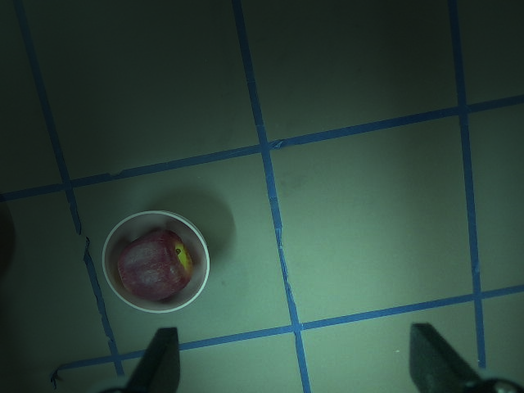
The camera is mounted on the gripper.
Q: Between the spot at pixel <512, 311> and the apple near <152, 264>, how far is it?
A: 0.458 m
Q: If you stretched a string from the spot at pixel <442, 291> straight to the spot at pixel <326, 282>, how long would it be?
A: 0.148 m
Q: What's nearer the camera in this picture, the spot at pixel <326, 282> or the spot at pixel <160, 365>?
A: the spot at pixel <160, 365>
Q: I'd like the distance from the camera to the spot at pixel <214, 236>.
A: 0.475 m
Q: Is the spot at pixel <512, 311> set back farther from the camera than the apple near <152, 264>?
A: yes
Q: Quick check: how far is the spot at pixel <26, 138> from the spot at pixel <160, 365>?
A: 0.432 m
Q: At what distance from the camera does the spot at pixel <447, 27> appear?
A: 0.427 m
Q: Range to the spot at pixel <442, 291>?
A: 0.486 m
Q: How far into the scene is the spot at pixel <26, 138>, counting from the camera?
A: 0.451 m
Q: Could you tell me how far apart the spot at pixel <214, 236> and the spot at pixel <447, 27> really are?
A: 0.363 m
